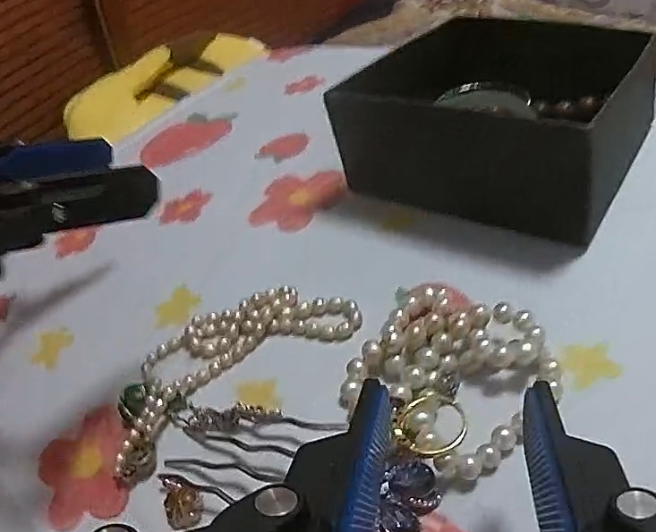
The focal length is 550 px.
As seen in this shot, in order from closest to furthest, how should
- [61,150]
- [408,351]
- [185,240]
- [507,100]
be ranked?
[408,351] → [61,150] → [507,100] → [185,240]

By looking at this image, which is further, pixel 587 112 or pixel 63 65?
pixel 63 65

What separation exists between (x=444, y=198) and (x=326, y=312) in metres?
0.07

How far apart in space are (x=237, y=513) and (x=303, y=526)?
0.034 feet

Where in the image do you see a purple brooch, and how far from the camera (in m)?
(406, 493), 0.144 m

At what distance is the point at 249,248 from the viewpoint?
0.27 metres

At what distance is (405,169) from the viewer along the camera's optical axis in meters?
0.25

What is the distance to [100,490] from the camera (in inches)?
7.18

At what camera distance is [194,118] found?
0.44 meters

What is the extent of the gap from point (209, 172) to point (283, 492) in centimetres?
29.3

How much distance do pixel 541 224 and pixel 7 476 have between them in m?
0.26

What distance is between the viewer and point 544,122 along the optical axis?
182 mm

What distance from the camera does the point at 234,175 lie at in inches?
13.25

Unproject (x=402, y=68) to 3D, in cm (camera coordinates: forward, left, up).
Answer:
(28.6, -3.7, 10.8)

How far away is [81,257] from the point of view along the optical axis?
31.5 centimetres

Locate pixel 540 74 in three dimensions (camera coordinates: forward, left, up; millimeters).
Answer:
(292, -121, 114)

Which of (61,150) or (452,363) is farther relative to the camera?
(61,150)

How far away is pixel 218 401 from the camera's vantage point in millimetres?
201

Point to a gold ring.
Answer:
[433,421]
